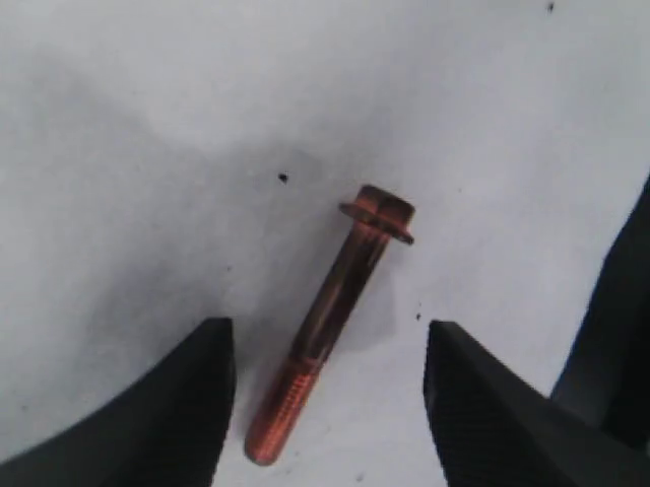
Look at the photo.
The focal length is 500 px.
Work out how far the bolt @ (335, 314) is from the spot at (236, 351). Report lengths in centimeters. Leave out the unit.
2.5
Find the distance between the bolt @ (335, 314) and the camera. Report lengths in centimeters. Leave out the unit.
12.4
What's the depth to the spot at (236, 351) in centimeters? Leave out the unit.
12.0
Report the point-to-point distance between the spot at (117, 331) and the spot at (242, 174). Report lengths in centimeters. Leave out the unit.
4.3
What's the distance to the spot at (579, 255) from the camera position in centimeters? Leave out the unit.
16.2
what is distance of the spot at (117, 331) to the camera
Report lengths in centimeters. Leave out the unit.
10.8
The spot at (246, 323) further away than the spot at (24, 190)? Write 1 for yes and 0 for no.
1
Give the depth of the spot at (242, 174) relative to the camera. Report lengths in centimeters. Leave out the unit.
11.3
